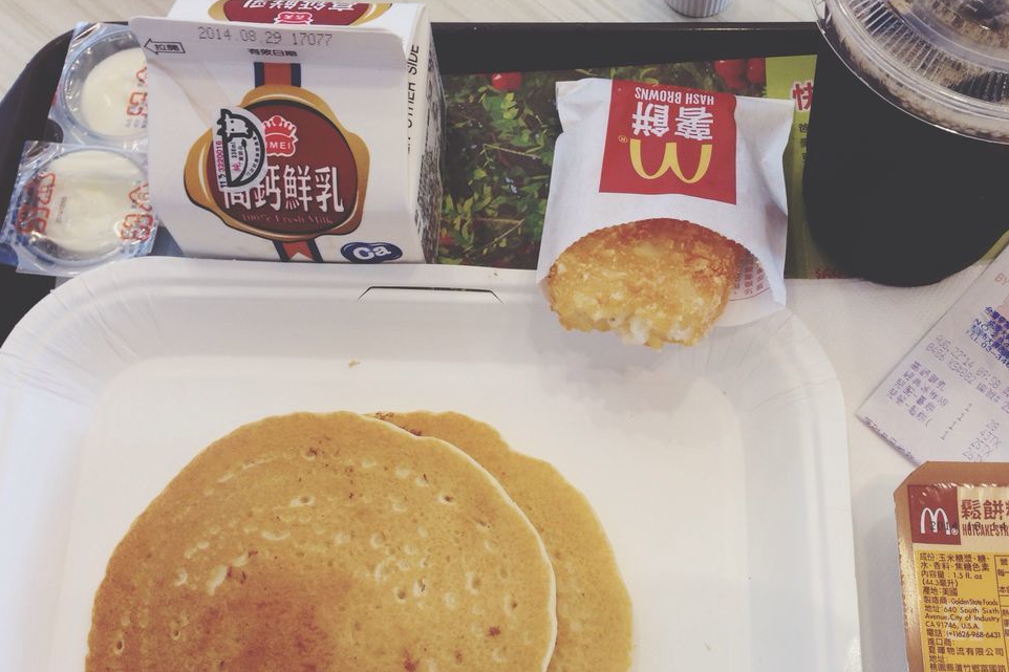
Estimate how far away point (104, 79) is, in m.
0.374
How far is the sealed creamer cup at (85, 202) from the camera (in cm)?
36.2
